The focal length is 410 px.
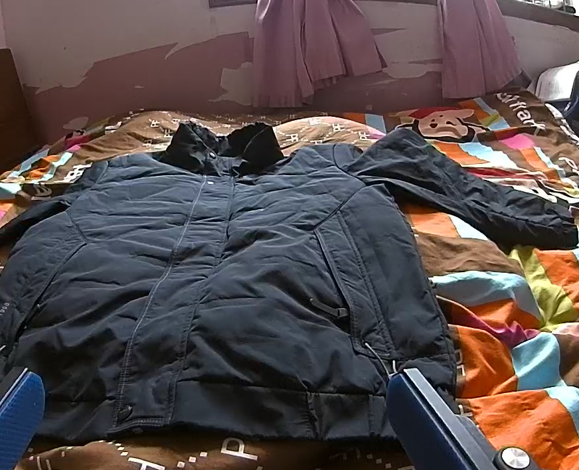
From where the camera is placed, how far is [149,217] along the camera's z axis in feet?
1.871

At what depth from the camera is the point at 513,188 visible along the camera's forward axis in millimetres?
737

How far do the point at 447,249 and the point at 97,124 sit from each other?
1258mm

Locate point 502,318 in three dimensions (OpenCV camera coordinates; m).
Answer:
(0.241, 0.087, 0.404)

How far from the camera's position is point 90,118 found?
1.514 meters

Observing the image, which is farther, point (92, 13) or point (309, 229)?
point (92, 13)

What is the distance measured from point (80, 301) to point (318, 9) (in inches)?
52.57

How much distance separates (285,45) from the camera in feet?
4.432

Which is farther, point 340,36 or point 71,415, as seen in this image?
point 340,36

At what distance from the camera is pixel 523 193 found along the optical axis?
0.717 meters

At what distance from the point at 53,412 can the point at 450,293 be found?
0.425 meters

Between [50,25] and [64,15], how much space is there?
79 mm

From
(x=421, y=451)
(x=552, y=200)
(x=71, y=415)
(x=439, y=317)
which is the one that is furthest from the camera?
(x=552, y=200)

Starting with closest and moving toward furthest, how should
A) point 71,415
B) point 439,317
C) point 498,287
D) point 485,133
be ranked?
point 71,415
point 439,317
point 498,287
point 485,133

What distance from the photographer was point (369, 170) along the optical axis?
62.9cm

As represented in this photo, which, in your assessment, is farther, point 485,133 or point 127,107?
point 127,107

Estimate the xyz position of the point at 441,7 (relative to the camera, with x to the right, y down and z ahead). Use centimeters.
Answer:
(63.0, -87.9, 134.3)

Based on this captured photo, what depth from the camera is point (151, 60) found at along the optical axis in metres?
1.436

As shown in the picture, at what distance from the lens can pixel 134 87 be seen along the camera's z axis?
147.7 cm

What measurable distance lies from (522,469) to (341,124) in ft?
2.965

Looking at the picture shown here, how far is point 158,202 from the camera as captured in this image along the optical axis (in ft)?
2.036

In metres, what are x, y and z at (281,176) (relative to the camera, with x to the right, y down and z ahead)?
(-0.012, -0.102, 0.704)

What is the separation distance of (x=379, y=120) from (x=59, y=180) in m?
1.015
